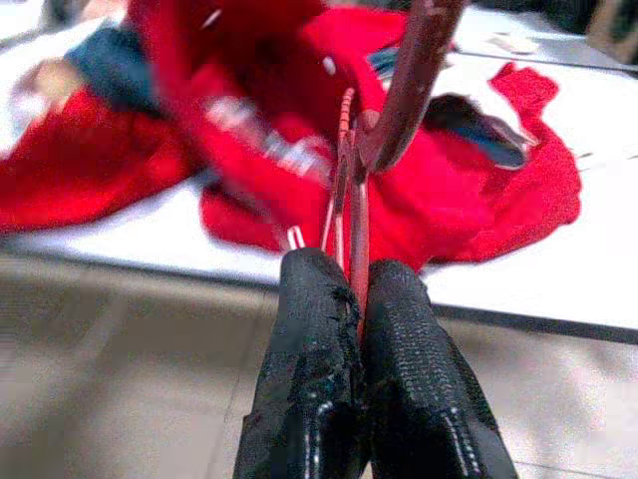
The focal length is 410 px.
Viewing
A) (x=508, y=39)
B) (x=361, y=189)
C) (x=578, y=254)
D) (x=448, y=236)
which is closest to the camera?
(x=361, y=189)

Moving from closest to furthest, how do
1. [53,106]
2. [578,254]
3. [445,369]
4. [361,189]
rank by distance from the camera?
[445,369], [361,189], [578,254], [53,106]

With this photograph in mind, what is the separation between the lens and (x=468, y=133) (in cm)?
36.0

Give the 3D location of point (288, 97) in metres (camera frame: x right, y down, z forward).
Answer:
(-0.024, -0.109, 0.320)

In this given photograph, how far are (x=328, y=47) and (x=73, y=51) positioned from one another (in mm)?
252

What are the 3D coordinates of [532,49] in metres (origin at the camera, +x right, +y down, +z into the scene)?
(0.423, -0.366, 0.791)

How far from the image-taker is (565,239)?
330 millimetres

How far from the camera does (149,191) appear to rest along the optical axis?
1.100ft

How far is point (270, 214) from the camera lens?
28.2cm

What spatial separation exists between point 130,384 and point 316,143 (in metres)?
0.825

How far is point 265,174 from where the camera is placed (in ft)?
0.893

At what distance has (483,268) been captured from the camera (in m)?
0.296

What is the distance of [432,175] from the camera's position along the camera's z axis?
0.867 ft

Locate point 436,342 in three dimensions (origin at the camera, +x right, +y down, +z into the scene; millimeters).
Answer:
(18, 17, 63)

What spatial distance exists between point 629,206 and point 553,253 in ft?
0.428

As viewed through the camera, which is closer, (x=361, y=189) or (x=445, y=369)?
(x=445, y=369)

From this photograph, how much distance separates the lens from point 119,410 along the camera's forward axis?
2.808 ft

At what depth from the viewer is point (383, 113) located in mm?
64

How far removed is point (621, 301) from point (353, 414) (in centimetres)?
30.5

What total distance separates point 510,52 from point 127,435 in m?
1.075

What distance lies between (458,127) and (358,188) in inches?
12.09

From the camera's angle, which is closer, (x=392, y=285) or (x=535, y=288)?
(x=392, y=285)

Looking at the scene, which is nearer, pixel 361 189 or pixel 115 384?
pixel 361 189
